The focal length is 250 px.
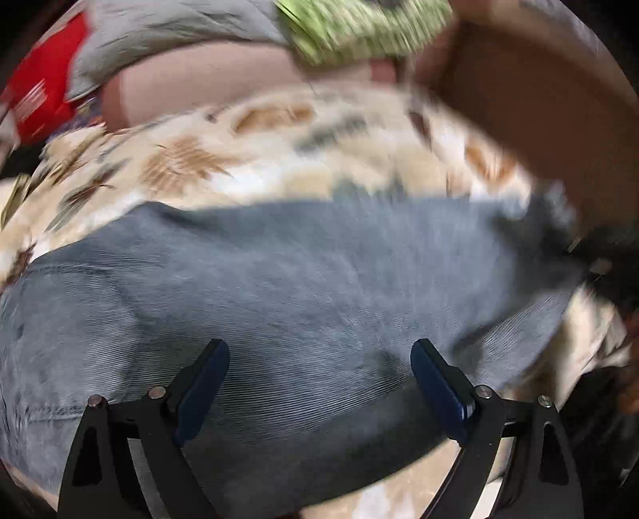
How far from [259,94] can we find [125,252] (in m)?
0.484

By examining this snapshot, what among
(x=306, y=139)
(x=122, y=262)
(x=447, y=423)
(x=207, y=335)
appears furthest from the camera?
(x=306, y=139)

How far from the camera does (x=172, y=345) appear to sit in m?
0.124

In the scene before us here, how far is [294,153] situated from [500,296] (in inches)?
10.05

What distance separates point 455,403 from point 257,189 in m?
0.221

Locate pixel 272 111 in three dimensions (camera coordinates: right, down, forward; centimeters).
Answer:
(-7.8, -27.9, 35.1)

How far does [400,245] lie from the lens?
0.182m

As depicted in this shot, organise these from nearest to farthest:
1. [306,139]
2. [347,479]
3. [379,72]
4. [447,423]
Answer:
[447,423] < [347,479] < [306,139] < [379,72]

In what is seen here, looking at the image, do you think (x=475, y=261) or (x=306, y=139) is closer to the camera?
(x=475, y=261)

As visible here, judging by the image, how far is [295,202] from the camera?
0.669 ft

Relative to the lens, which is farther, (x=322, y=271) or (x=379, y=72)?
(x=379, y=72)

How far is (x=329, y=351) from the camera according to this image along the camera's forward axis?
0.442ft

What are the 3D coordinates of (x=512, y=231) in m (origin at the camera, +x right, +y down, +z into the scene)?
(0.210, -0.046, 0.201)

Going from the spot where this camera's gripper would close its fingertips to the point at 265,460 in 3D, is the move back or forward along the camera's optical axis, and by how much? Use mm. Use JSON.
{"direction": "back", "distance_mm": 33}

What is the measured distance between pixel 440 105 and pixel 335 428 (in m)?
0.736

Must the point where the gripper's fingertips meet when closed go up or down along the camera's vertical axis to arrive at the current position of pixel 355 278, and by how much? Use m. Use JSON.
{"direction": "up", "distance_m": 0.032}

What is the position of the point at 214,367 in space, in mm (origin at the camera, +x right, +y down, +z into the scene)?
(-43, 38, 90)

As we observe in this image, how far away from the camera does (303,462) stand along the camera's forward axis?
9.9cm

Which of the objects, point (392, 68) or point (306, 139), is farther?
point (392, 68)

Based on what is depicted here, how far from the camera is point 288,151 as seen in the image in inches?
10.23

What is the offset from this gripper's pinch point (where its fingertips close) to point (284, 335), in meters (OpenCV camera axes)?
(-0.019, 0.001, 0.008)

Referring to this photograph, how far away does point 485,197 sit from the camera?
0.835 ft

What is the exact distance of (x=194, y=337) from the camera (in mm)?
130

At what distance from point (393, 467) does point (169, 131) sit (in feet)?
1.658

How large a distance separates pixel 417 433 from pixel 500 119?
67.3 centimetres

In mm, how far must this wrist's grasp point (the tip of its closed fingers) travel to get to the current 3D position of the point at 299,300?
32

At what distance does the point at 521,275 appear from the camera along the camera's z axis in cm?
17.0
